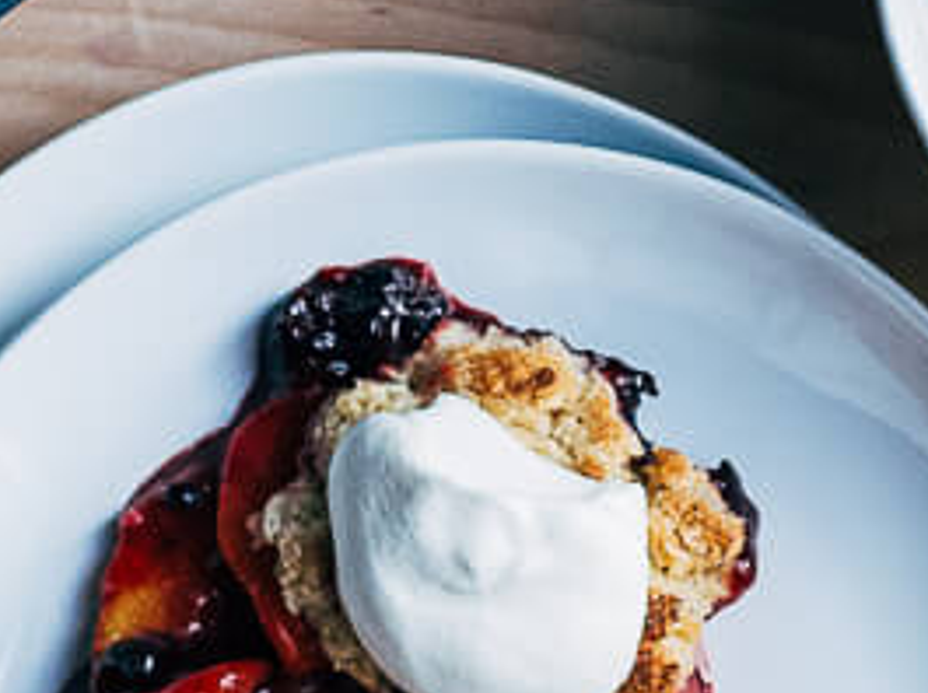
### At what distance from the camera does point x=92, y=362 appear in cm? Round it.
About 70 cm

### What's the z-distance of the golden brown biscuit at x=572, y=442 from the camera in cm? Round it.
About 69 cm

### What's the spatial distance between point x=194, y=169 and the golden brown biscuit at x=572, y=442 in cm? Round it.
About 8 cm

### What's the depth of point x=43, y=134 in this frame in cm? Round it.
About 72 cm

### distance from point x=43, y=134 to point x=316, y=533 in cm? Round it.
About 8 cm

